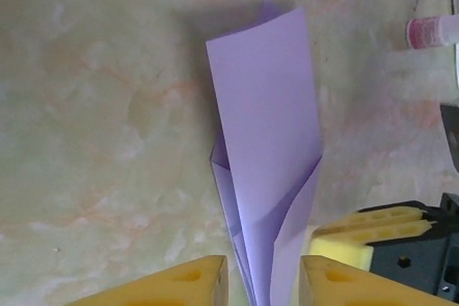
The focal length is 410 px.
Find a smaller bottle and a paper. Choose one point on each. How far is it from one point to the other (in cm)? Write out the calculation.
Smaller bottle: at (441, 29), depth ≈ 36.3 cm
Paper: at (266, 153), depth ≈ 21.9 cm
Offset in the image plane ≈ 18.8 cm
Depth offset = 36.3 - 21.9 = 14.4 cm
Distance = √(offset in the image plane² + depth offset²) = √(18.8² + 14.4²) = 23.7 cm
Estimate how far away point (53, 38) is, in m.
0.15
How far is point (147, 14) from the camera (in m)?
0.18
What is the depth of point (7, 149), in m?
0.14
